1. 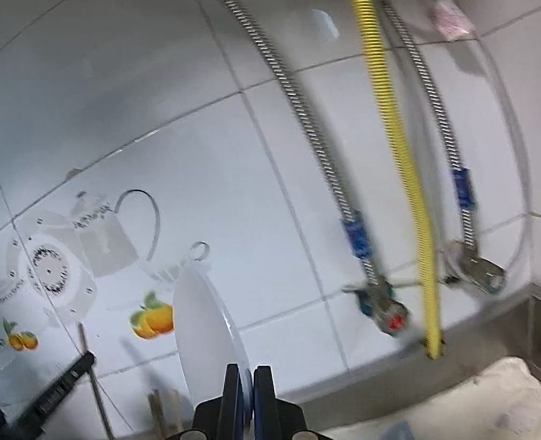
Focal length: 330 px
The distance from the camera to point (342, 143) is 35 centimetres.
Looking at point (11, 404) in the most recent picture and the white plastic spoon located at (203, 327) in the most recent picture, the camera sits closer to the white plastic spoon located at (203, 327) in the most recent picture.
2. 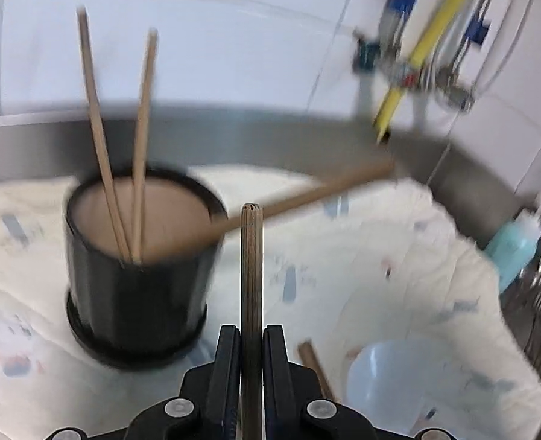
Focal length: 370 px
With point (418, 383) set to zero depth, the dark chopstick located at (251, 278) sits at -17 centimetres.
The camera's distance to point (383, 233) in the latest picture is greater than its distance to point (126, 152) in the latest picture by 15 centimetres.
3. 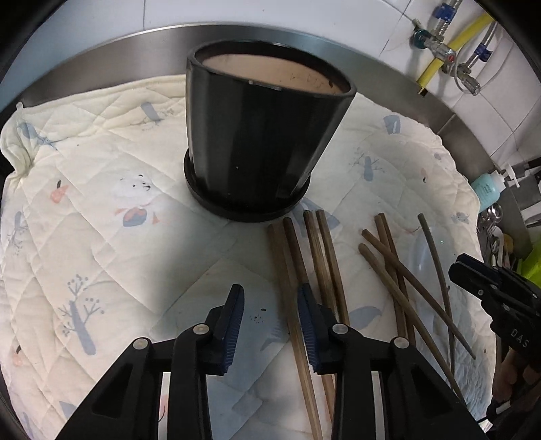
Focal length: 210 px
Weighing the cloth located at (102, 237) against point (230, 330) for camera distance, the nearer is point (230, 330).
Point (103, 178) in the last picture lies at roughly 15 centimetres from the camera.
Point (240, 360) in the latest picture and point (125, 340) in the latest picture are 8 centimetres apart.
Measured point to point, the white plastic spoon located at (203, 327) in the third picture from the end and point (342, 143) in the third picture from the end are 27 centimetres apart.
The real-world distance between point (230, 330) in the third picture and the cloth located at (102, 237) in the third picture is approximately 13 centimetres.
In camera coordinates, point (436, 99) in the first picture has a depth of 31 centimetres.
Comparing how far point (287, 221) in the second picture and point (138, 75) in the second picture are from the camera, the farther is point (287, 221) in the second picture.
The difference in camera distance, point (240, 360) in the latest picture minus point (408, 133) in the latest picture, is -17 centimetres.
